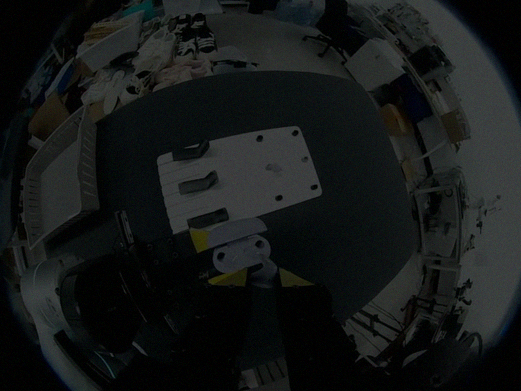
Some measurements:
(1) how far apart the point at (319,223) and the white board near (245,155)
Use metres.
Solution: 0.203
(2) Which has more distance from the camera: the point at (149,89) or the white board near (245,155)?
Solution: point at (149,89)
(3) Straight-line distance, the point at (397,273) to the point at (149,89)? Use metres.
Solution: 1.180
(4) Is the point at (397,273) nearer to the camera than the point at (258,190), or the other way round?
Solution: point at (258,190)
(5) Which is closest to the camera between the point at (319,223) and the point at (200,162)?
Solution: point at (200,162)
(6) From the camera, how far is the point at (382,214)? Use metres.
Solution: 0.406
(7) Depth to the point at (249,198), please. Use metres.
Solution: 0.305
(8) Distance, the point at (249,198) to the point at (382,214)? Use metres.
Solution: 0.377
